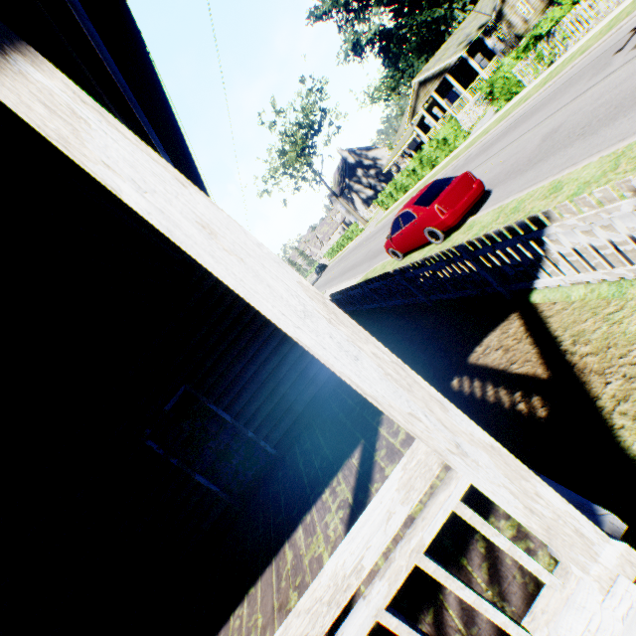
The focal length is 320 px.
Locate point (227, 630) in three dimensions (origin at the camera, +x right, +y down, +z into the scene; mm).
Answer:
(-1026, 3526, 3588)

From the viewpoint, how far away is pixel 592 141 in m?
6.76

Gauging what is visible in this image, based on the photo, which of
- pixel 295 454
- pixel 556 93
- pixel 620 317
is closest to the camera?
pixel 620 317

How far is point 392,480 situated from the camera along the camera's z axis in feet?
4.35

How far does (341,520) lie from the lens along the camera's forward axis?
3262 millimetres

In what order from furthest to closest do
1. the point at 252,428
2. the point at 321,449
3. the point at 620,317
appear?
1. the point at 252,428
2. the point at 321,449
3. the point at 620,317

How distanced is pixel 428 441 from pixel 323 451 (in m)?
3.79

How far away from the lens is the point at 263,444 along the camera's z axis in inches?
237

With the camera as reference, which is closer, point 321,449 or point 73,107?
point 73,107

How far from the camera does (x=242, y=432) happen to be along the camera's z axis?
6.02 m

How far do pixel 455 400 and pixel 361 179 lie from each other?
61.2 metres

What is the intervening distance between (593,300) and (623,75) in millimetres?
8087

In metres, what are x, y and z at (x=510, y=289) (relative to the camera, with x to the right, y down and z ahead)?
(3.08, -0.45, 5.09)

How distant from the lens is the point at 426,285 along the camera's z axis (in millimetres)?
7188

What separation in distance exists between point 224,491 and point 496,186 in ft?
36.8

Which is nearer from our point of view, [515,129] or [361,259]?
[515,129]

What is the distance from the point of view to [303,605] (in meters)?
1.25

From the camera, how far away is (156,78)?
2096mm

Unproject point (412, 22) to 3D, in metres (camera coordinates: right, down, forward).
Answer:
(16.13, -50.26, 54.06)

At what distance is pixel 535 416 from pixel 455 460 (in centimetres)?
289

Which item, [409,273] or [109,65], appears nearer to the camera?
[109,65]

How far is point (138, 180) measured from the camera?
1065 millimetres

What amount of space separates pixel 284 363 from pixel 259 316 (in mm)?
1014
